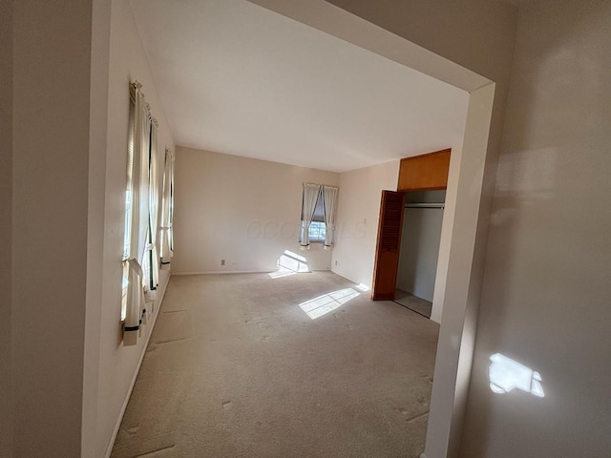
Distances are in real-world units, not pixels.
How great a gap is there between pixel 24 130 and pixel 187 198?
162 inches

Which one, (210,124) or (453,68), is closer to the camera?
(453,68)

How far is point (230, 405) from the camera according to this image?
1.60m

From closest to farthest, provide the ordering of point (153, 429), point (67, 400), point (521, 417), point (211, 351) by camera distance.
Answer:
point (67, 400) < point (521, 417) < point (153, 429) < point (211, 351)

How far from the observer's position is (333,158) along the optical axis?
4352 mm

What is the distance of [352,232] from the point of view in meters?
5.12

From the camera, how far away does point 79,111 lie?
717 mm

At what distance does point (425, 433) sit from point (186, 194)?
480 cm

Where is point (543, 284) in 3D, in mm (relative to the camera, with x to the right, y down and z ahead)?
(1026, 241, 973)

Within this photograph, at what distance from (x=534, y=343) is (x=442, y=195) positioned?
12.2 ft

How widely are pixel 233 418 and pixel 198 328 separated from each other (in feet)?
4.49

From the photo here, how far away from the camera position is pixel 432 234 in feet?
13.9

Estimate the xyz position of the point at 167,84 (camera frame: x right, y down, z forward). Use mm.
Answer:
(-1294, -1357, 2119)

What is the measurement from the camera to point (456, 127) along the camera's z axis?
2.46 metres

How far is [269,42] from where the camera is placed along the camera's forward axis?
4.81ft

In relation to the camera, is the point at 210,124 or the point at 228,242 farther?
the point at 228,242

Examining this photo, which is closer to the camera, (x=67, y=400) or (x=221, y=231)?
(x=67, y=400)

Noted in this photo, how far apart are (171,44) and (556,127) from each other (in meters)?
2.26

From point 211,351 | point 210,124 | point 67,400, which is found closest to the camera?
point 67,400

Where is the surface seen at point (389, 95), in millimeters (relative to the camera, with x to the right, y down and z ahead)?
(728, -1161, 1970)

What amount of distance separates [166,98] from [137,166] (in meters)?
1.47

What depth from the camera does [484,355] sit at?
115cm

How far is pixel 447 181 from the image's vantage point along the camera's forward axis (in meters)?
3.21
